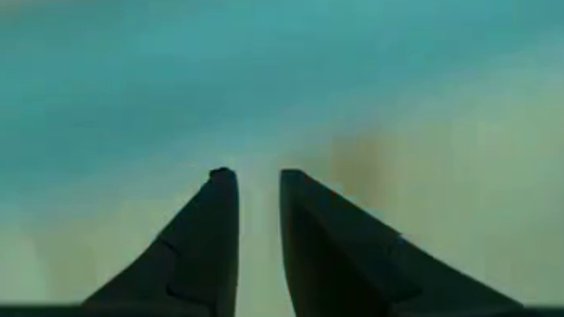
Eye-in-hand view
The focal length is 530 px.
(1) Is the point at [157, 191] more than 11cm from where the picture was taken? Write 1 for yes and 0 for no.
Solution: 1
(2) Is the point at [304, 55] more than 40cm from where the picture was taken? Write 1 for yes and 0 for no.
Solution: 0
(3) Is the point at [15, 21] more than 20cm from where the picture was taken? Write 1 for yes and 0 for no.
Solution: 0
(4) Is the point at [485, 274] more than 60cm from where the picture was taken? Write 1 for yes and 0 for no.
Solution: 0
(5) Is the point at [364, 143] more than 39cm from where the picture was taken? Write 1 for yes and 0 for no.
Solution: 0
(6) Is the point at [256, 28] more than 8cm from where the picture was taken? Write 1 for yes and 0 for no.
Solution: 1
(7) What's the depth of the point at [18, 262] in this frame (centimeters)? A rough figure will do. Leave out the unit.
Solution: 18
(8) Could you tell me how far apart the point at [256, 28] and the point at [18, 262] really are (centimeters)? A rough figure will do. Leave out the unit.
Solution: 12
